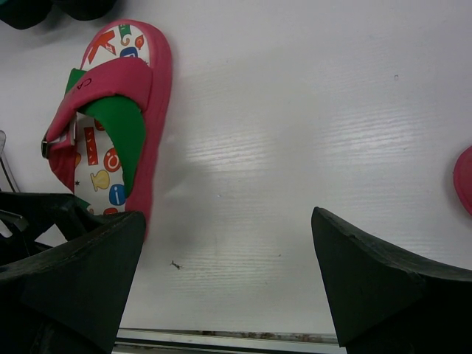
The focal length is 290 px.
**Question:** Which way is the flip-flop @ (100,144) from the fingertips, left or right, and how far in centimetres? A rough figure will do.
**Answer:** left: 14

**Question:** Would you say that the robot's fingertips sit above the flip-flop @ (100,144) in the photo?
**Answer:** no

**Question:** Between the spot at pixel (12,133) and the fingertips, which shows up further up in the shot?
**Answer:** the spot at pixel (12,133)

